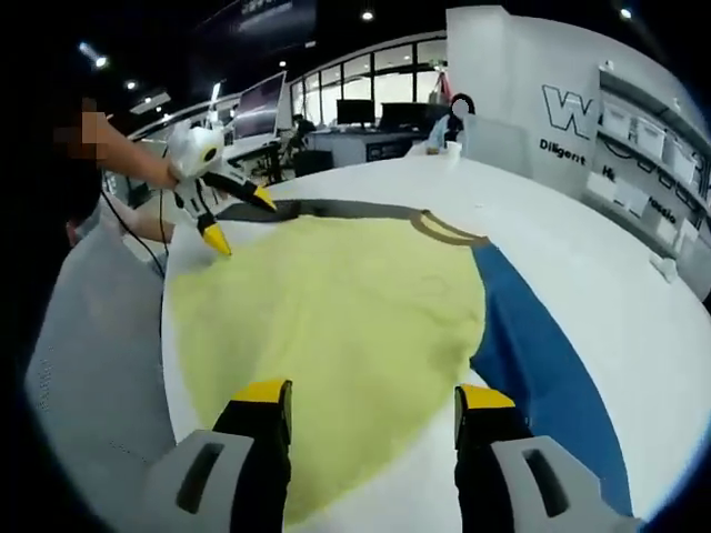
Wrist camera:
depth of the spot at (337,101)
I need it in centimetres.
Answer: It's 222.2 centimetres away.
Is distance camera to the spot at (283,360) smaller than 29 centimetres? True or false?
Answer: True
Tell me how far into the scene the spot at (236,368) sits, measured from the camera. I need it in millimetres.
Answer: The camera is 173 millimetres from the spot at (236,368).
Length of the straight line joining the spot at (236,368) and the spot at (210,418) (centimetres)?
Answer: 5.4 centimetres or so.
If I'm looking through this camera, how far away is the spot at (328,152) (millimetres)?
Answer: About 2307 millimetres.
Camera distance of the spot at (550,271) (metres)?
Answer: Looks like 0.273 metres.
